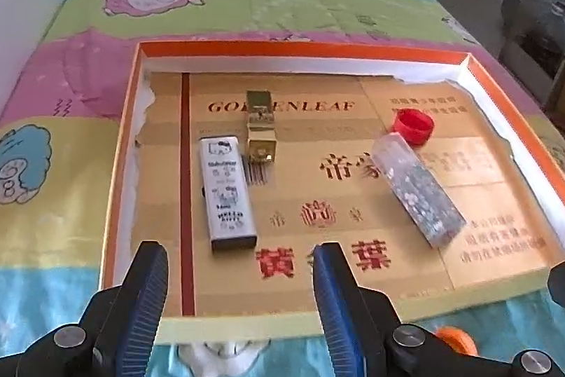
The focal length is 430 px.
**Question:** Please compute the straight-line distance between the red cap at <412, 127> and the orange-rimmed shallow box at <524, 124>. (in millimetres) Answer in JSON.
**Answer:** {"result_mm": 95}

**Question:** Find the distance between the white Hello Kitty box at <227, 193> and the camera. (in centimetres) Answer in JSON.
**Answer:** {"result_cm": 24.3}

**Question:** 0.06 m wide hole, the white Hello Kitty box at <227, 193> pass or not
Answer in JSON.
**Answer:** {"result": true}

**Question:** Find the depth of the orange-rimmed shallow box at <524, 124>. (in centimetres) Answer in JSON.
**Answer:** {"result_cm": 28.9}

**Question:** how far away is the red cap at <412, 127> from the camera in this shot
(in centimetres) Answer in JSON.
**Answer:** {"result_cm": 31.2}

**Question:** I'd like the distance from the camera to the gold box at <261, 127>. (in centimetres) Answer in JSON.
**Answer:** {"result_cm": 27.6}

